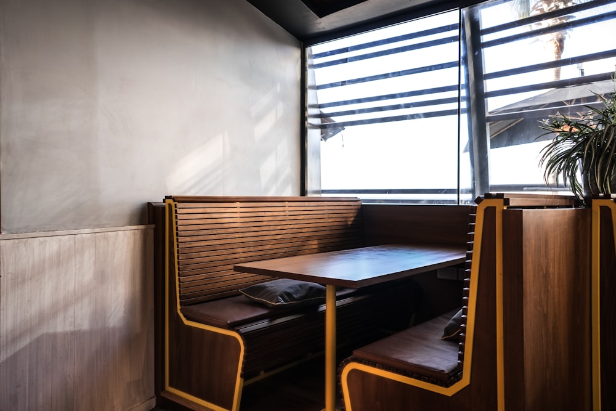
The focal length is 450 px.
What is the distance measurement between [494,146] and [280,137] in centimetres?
181

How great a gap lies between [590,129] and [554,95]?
912 mm

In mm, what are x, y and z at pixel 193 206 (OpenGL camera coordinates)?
(-672, -4, -2619)

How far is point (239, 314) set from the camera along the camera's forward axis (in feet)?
7.80

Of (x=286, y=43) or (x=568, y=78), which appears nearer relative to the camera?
(x=568, y=78)

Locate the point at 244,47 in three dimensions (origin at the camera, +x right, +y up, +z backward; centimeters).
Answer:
(-52, 128, -362)

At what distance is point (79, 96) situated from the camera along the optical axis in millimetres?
2408

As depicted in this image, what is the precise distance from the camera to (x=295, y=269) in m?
2.11

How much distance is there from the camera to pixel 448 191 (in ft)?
11.9

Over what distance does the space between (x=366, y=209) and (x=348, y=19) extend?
5.53 feet

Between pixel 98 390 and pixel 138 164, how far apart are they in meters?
1.29

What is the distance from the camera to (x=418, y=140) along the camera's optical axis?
3785 millimetres

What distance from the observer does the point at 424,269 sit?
7.32ft

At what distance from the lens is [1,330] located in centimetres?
204

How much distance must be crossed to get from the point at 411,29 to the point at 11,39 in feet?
9.71

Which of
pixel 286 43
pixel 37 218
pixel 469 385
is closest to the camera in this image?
pixel 469 385

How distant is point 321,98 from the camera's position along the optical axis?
4344 millimetres

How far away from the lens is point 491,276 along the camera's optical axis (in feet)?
4.88

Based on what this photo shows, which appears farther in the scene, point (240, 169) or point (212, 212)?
point (240, 169)

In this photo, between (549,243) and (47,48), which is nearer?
(549,243)

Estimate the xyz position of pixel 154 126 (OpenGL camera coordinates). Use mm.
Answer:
(-969, 497, -2822)

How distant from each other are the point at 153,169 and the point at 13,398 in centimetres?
140

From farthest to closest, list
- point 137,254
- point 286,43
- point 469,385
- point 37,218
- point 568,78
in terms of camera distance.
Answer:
point 286,43, point 568,78, point 137,254, point 37,218, point 469,385
